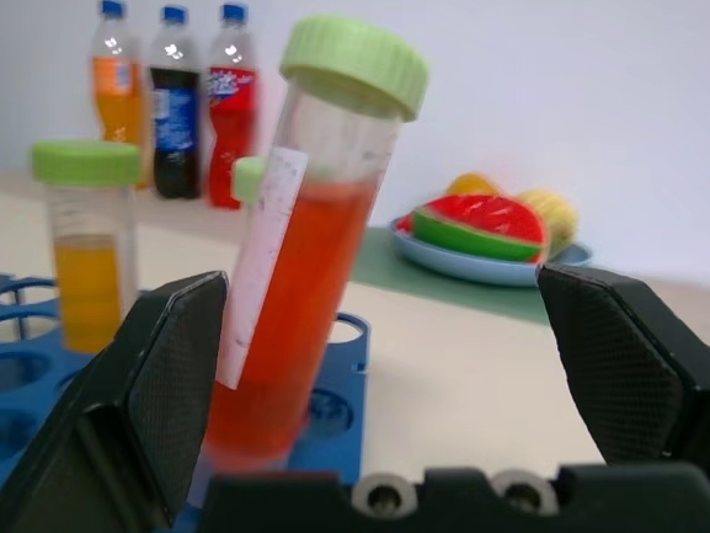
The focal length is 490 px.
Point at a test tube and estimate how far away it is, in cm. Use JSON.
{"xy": [89, 176], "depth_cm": 15.1}
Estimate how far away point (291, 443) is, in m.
0.139
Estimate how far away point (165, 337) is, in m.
0.072
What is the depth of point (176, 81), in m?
0.628
